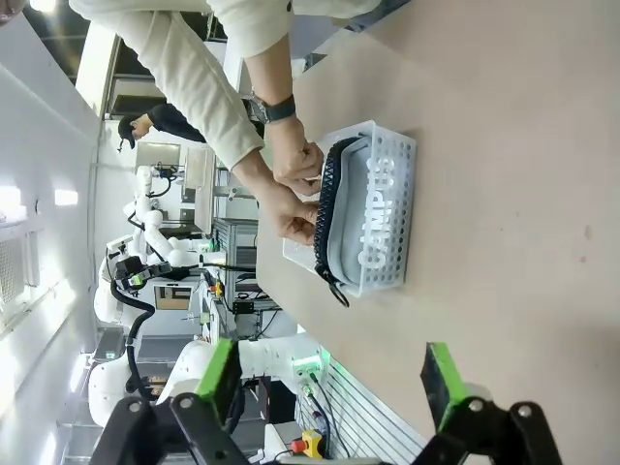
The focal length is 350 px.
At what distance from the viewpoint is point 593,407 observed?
198 millimetres

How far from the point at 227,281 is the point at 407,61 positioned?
184.6 centimetres

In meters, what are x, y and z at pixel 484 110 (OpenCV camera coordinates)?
(0.184, -0.136, 0.322)

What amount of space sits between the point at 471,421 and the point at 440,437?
1.3 centimetres

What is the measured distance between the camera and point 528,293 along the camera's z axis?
10.96 inches

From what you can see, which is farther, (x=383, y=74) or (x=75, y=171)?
(x=75, y=171)

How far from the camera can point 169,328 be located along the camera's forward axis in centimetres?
483.0

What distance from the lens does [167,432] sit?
0.292 ft

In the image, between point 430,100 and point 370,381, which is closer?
point 430,100

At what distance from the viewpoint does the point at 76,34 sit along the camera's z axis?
4.366 metres

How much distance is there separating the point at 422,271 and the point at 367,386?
223 mm

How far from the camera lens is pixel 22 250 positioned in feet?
7.859

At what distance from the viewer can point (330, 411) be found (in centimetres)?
92.4

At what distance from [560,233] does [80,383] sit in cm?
496.1

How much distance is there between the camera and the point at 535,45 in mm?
251

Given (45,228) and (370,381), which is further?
(45,228)

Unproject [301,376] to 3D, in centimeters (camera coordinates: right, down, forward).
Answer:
(-2.4, 38.5, 93.9)
